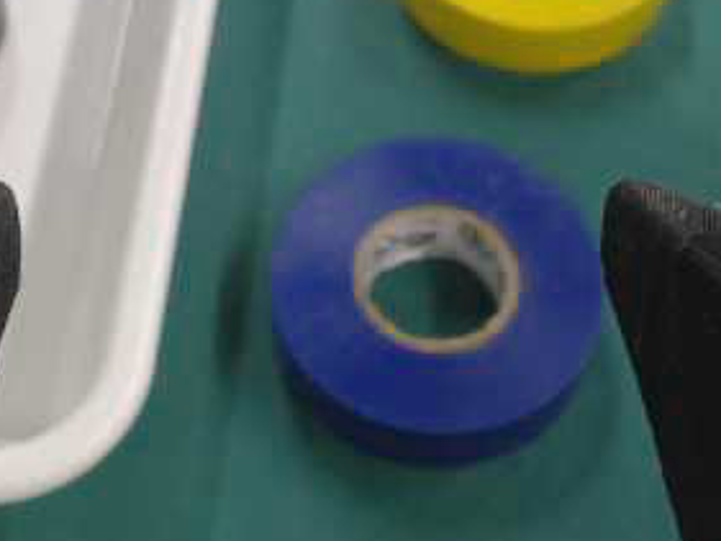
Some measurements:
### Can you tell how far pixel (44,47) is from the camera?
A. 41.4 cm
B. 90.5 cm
A

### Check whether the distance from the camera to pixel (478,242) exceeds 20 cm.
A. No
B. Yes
B

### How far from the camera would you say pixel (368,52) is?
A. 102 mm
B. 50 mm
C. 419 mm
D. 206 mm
C

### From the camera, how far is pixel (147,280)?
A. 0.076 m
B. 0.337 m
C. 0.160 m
B

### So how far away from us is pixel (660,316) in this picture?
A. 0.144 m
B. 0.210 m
A

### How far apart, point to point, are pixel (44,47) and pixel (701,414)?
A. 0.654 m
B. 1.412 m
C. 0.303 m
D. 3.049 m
C

